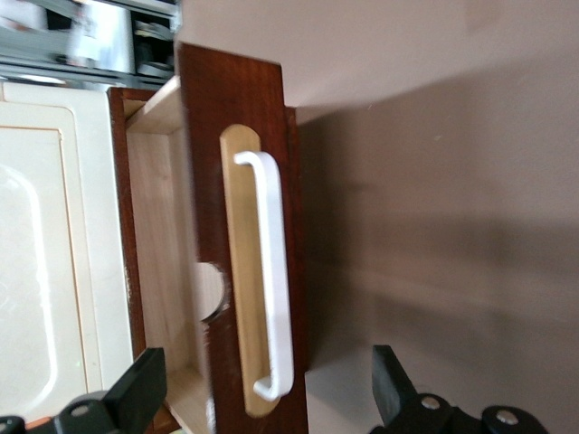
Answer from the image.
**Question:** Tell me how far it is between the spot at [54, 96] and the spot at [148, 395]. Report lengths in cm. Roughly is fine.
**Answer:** 28 cm

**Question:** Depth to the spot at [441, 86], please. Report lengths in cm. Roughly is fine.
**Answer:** 26 cm

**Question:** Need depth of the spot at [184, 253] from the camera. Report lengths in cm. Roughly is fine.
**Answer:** 36 cm

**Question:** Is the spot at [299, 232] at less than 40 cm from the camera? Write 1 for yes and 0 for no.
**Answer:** 1

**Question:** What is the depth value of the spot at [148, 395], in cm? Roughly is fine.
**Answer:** 13 cm

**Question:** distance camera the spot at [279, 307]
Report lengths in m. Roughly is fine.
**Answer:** 0.23 m

